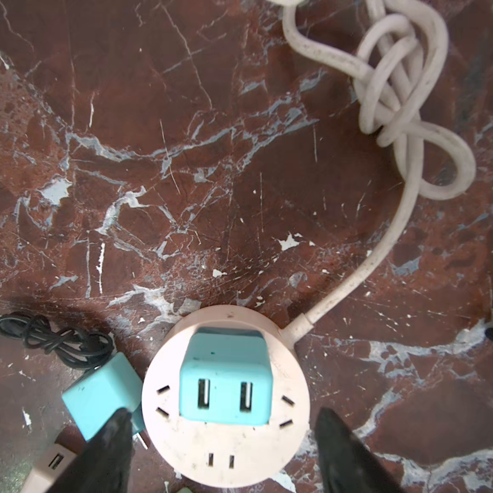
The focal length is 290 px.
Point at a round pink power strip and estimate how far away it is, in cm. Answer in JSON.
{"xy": [221, 464], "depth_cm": 17.7}
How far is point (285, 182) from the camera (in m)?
0.183
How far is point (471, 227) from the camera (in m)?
0.179
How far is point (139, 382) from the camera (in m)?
0.191
